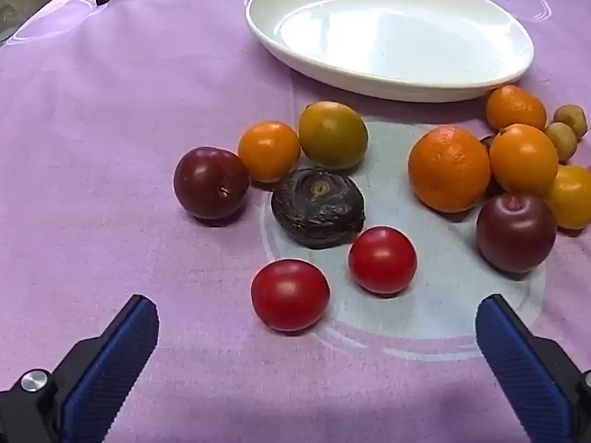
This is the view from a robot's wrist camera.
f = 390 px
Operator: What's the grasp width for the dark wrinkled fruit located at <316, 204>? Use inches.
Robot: About 1.8in.
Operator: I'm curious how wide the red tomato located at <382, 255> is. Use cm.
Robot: About 3.0cm.
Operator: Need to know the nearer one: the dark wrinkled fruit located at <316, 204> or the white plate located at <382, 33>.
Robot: The dark wrinkled fruit.
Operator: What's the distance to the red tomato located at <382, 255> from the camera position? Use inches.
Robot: About 6.5in.
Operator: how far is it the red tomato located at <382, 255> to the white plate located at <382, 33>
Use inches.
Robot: About 9.7in.
